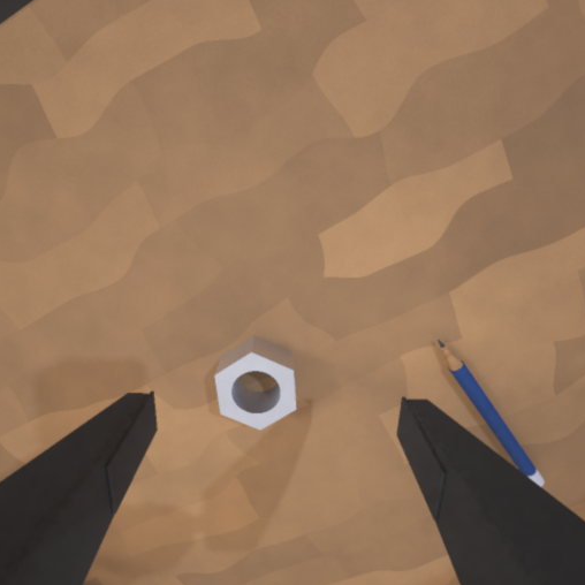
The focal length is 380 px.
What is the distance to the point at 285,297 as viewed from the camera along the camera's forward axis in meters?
0.195

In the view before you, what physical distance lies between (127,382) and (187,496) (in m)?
0.085

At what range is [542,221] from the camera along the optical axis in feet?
0.608

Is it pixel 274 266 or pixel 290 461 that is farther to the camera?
pixel 290 461

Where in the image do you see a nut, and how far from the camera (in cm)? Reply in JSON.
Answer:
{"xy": [251, 401], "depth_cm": 20.1}

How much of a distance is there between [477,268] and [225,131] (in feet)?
0.448

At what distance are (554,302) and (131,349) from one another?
221mm

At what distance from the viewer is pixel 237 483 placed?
9.04 inches

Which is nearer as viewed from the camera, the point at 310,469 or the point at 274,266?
the point at 274,266

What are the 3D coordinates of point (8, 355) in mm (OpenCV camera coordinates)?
(-153, 34, 202)

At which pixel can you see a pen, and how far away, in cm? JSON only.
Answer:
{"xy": [491, 415], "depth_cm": 20.7}

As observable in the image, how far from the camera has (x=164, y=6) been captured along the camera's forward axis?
0.515ft

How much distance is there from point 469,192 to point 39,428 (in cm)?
26.3

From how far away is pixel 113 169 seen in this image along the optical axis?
175mm

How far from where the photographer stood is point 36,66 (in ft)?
0.532

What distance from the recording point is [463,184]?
18.0cm

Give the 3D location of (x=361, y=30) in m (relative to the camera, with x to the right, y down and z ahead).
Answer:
(0.028, -0.107, 0.161)

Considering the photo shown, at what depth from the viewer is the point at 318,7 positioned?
158 mm

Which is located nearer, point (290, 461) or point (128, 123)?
point (128, 123)
